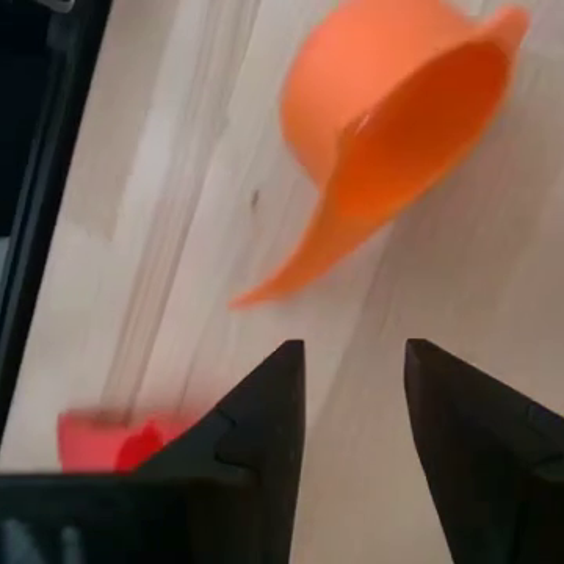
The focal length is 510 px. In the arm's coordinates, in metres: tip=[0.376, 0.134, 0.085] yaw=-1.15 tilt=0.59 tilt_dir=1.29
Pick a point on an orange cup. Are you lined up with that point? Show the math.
Orange cup: at (398, 79)
Spot straight below the gripper: (452, 330)
Gap right in the picture ≈ 0.001 m
Gap up in the picture ≈ 0.070 m
Picture right, in the arm's axes = (cos(yaw), sin(yaw)) = (cos(-1.15), sin(-1.15)) = (0.408, -0.913)
Picture up, in the arm's axes = (-sin(yaw), cos(yaw)) = (0.913, 0.408)
Move = gap right * picture right + gap up * picture up = 0.001 * (0.408, -0.913) + 0.070 * (0.913, 0.408) = (0.064, 0.028) m
New position = tip + move = (0.376, 0.134) + (0.064, 0.028) = (0.440, 0.162) m
Length of the move = sqrt(0.064^2 + 0.028^2) = 0.070 m
Lined up (within 0.02 m)? 0.070 >= 0.02, so no
